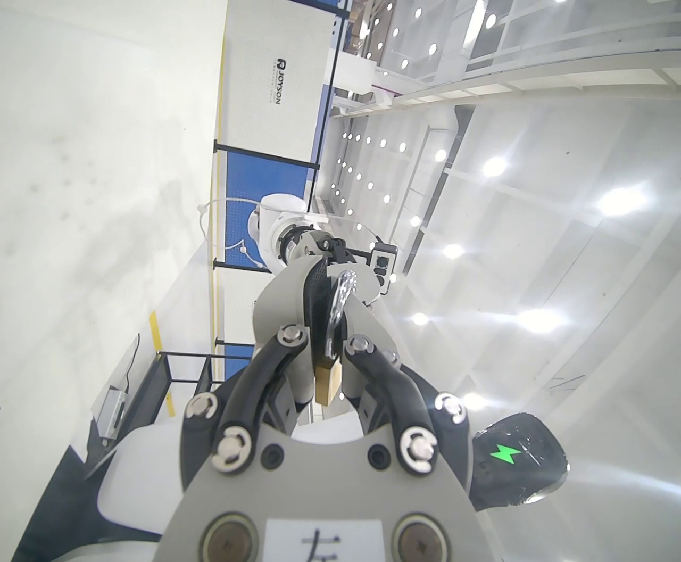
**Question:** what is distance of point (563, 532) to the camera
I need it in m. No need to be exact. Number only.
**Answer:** 2.47

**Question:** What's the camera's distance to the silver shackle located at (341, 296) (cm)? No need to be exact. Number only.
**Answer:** 12

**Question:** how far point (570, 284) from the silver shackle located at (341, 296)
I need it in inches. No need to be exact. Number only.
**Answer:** 148

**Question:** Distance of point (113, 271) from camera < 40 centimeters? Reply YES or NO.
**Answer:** YES.

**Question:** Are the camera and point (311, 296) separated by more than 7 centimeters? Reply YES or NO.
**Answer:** YES.

